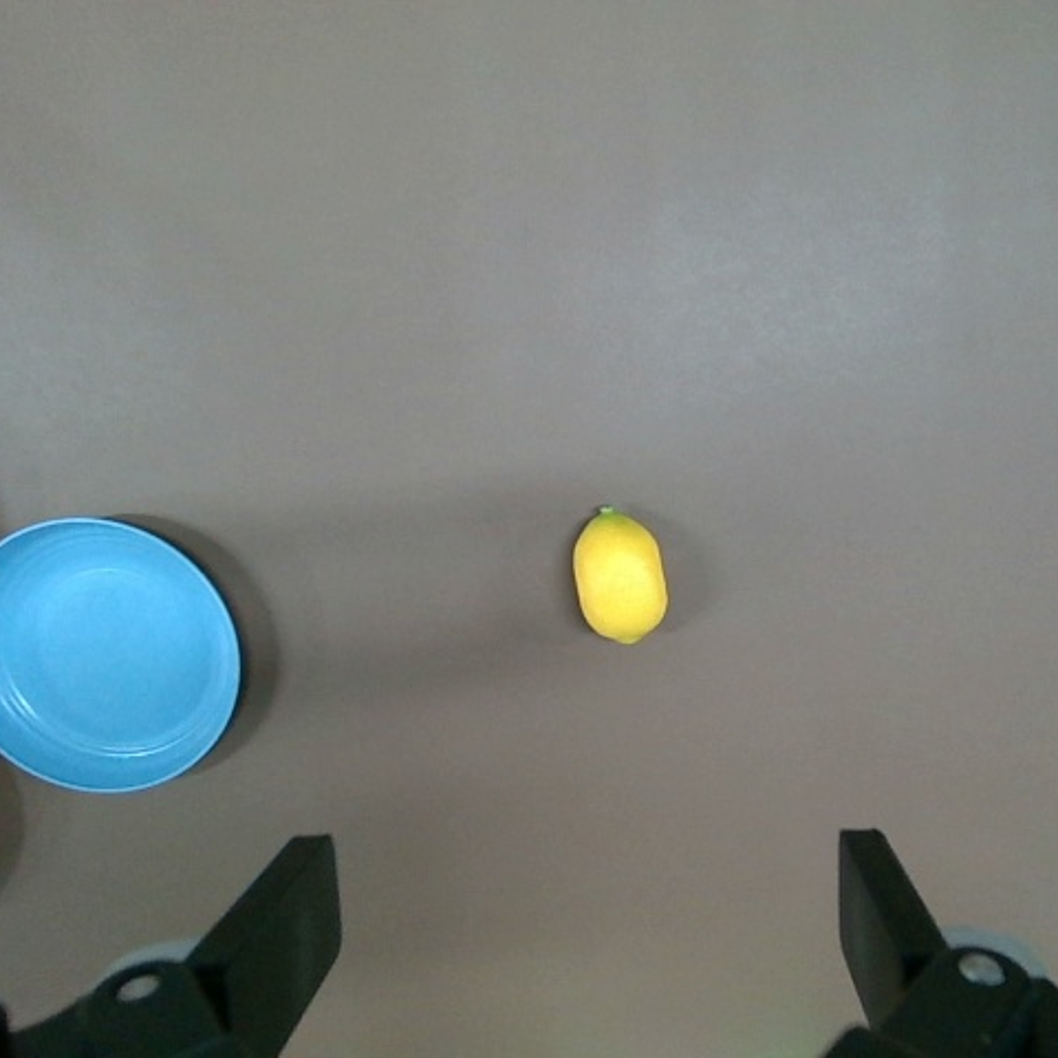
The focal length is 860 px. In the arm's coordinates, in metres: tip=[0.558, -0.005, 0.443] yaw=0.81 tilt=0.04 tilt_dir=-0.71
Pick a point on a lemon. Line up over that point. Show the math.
Lemon: pixel (620, 574)
Where the gripper would land: (622, 528)
Gap right in the picture ~ -0.001 m
Gap up in the picture ~ -0.026 m
Picture right, in the arm's axes = (cos(yaw), sin(yaw)) = (cos(0.81), sin(0.81)) = (0.689, 0.724)
Picture up, in the arm's axes = (-sin(yaw), cos(yaw)) = (-0.724, 0.689)
Move = gap right * picture right + gap up * picture up = -0.001 * (0.689, 0.724) + (-0.026) * (-0.724, 0.689) = (0.018, -0.019) m
Target = tip + move = (0.558, -0.005) + (0.018, -0.019) = (0.576, -0.024) m
Distance to move = sqrt(0.018**2 + (-0.019)**2) = 0.026 m
Lined up before the move (within 0.02 m)? 0.026 >= 0.02, so no
